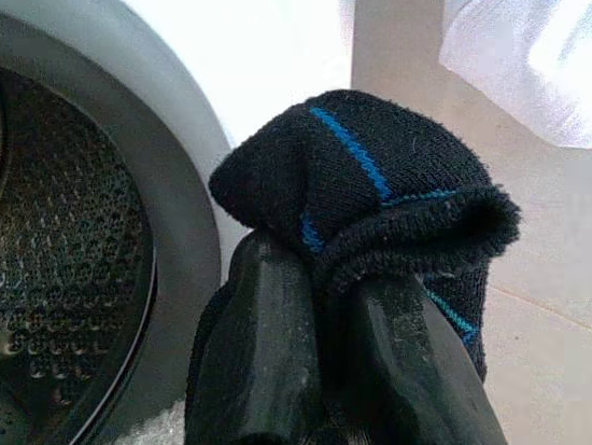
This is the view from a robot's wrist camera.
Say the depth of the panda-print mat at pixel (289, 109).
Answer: I don't see any panda-print mat in this image.
Where in the image do you see the perforated drum, and how far from the camera (in centimetres)?
Answer: (64, 244), 50.6 centimetres
